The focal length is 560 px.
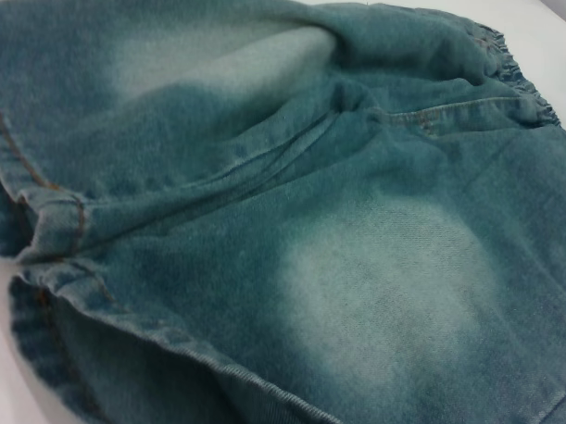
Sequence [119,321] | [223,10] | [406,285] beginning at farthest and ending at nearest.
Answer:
[223,10], [406,285], [119,321]

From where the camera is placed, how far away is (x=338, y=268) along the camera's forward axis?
11.19 inches

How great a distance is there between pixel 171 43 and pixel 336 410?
23.6cm

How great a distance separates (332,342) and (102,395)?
0.101 m

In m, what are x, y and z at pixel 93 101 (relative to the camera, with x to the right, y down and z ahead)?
(-0.100, -0.058, 0.298)

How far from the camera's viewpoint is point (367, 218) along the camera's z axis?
315 millimetres

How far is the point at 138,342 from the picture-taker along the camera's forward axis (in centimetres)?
21.2

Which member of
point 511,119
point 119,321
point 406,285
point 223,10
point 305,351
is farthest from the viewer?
point 511,119

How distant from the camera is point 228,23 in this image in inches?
14.27

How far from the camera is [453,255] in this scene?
0.328 m

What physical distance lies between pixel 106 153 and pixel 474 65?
1.119 ft

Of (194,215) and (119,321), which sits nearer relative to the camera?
(119,321)

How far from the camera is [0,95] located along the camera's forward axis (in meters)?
0.274

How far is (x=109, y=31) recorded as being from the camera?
13.02 inches

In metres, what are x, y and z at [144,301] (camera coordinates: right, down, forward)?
(-0.053, 0.034, 0.216)

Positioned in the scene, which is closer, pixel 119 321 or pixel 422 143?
pixel 119 321

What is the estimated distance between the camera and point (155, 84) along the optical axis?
0.326 m

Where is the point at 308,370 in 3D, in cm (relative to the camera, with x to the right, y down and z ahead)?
(1.1, 6.7, 23.9)

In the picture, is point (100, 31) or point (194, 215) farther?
point (100, 31)

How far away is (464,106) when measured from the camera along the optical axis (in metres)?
0.437

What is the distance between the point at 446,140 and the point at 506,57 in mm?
164

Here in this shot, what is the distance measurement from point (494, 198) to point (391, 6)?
18.5 centimetres

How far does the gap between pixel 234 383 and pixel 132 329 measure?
0.044 m
